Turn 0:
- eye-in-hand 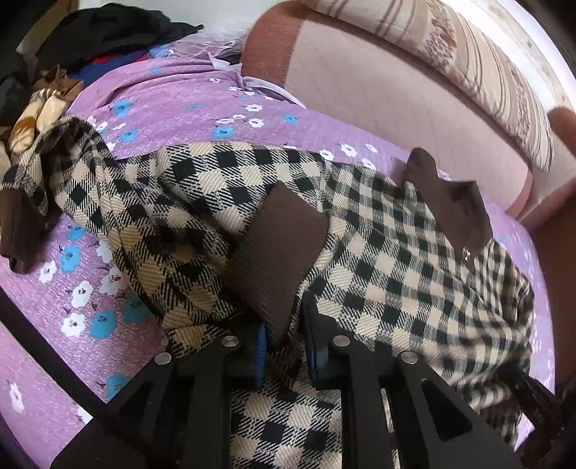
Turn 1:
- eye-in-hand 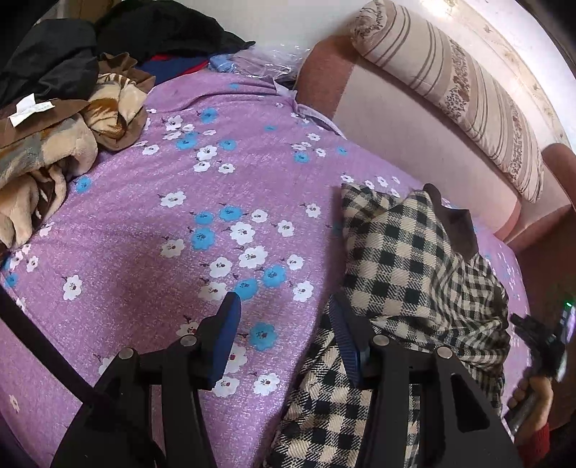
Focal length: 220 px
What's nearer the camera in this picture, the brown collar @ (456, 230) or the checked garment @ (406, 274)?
The checked garment
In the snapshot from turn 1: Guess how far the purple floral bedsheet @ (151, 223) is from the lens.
Around 0.183 m
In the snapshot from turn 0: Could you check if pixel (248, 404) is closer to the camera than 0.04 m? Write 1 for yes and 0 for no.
0
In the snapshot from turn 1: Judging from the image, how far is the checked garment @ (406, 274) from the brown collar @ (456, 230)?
Around 0.269 m
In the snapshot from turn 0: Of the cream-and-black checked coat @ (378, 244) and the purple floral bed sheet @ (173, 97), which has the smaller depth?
The cream-and-black checked coat
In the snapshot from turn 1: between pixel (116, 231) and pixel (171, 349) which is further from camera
Pixel (116, 231)
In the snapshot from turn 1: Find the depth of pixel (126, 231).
Around 0.170 m
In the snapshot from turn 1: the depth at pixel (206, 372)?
Around 0.063 m
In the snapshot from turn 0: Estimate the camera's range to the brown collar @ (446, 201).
Around 0.225 m
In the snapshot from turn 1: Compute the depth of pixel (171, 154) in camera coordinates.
Around 0.235 m
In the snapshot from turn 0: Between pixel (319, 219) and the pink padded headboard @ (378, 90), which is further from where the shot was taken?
The pink padded headboard @ (378, 90)
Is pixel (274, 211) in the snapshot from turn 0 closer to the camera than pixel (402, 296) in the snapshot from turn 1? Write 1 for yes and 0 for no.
1
